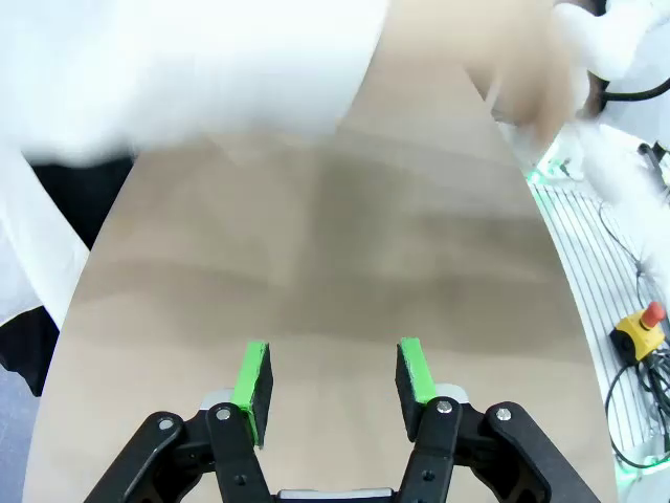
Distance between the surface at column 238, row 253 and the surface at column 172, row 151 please roughly 221 millimeters
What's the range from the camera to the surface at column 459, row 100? roughly 688 millimeters
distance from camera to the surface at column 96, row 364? roughly 309 millimeters
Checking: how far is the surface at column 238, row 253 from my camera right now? roughly 407 millimeters
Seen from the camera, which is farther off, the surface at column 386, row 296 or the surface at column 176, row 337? the surface at column 386, row 296
